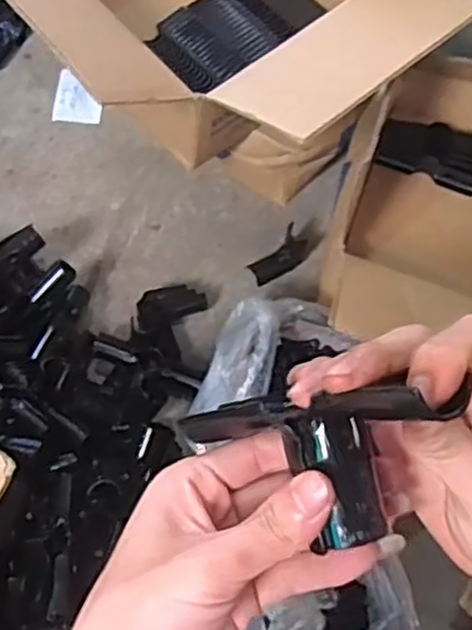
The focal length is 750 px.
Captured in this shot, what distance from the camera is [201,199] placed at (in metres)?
0.966

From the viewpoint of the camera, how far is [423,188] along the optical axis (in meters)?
0.941

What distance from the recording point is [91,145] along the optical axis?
99.5 cm

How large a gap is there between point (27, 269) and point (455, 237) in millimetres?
519

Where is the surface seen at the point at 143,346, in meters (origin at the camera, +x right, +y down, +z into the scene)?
(-0.108, 0.036, 0.859)

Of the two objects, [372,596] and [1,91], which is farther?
[1,91]

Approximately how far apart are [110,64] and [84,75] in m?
0.046

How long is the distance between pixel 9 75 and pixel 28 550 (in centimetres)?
66.4

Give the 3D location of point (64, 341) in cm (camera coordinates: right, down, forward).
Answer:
(-18.8, 2.8, 80.5)

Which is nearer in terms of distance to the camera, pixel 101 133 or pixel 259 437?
pixel 259 437

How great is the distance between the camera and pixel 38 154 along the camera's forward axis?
3.213ft

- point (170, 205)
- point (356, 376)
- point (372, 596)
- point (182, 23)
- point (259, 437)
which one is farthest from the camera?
point (170, 205)

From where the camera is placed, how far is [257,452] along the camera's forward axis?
1.120 ft

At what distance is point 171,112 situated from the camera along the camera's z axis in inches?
30.00

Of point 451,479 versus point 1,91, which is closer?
point 451,479

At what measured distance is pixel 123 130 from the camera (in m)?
1.012

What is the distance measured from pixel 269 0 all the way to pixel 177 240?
31.2cm

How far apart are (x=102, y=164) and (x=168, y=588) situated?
77.1cm

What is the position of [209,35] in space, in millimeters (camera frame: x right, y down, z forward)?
(-32, -332, 870)

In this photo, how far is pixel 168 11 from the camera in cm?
89.7

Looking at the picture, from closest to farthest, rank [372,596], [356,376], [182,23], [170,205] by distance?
[356,376]
[372,596]
[182,23]
[170,205]

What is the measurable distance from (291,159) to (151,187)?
195mm

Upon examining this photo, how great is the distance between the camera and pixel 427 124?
0.965 metres
